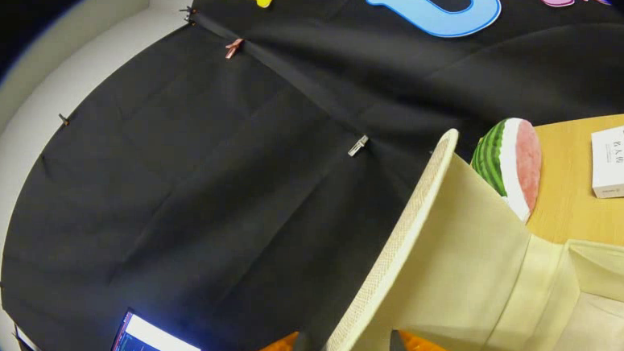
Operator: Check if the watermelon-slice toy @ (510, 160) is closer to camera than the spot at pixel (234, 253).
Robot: Yes.
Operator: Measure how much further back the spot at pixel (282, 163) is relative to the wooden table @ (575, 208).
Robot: ~665 millimetres.
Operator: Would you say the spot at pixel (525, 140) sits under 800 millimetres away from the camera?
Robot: Yes.
